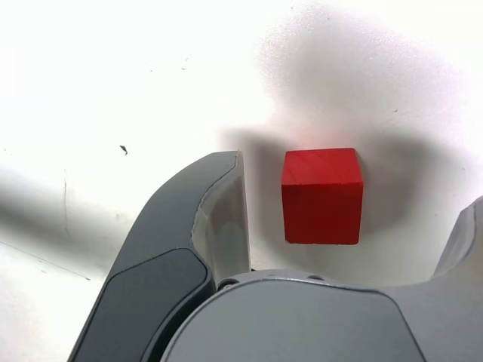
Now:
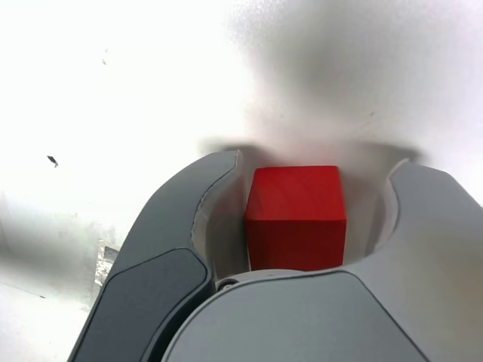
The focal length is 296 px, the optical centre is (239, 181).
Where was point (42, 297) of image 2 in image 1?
[87, 279]
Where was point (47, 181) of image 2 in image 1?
[115, 168]
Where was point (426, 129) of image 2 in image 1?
[436, 123]
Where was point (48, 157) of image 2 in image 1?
[120, 146]
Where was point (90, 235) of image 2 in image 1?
hidden
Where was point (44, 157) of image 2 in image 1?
[117, 147]
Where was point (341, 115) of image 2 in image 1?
[368, 112]
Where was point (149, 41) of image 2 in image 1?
[220, 53]
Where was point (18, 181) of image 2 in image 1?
[89, 168]
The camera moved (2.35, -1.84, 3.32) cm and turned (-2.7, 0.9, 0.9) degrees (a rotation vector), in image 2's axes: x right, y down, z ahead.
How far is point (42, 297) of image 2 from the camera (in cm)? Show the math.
Match in image 1: (87, 279)
Lens distortion: small
Without the rotation = (87, 279) rotated by (2.7, -0.9, -0.9) degrees = (85, 267)
Parallax in x = 85 − 42 = 43 px
Pixels from centre = 85 − 239 = -154 px
Depth = (focal length × move right − pixels from centre × move ahead) ÷ parallax = (296 × 2.35 − (-154) × 3.32) ÷ 43 = (695.6 − (-511.28)) ÷ 43 = 1206.88 ÷ 43 = 28.1 cm
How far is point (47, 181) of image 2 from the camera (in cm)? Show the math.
Match in image 1: (115, 168)
Lens distortion: small
Without the rotation = (115, 168) rotated by (2.7, -0.9, -0.9) degrees = (109, 156)
Parallax in x = 109 − 47 = 62 px
Pixels from centre = 109 − 239 = -130 px
Depth = (focal length × move right − pixels from centre × move ahead) ÷ parallax = (296 × 2.35 − (-130) × 3.32) ÷ 62 = (695.6 − (-431.6)) ÷ 62 = 1127.2 ÷ 62 = 18.2 cm
